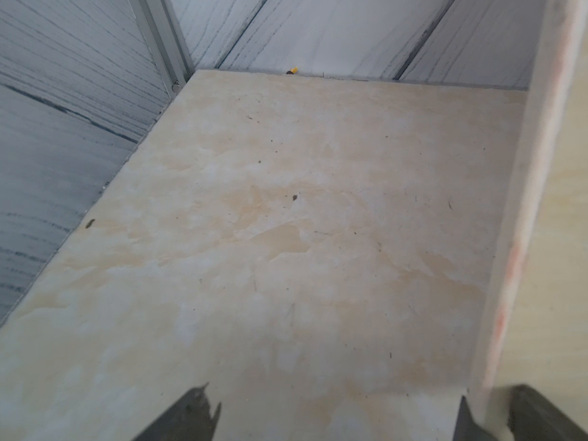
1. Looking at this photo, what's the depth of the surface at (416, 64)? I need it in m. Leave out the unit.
0.35
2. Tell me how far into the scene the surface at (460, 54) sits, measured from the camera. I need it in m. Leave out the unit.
0.33
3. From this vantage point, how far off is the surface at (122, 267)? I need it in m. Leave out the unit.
0.23
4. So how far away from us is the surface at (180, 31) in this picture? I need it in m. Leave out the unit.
0.38
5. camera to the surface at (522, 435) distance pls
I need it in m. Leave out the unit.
0.08
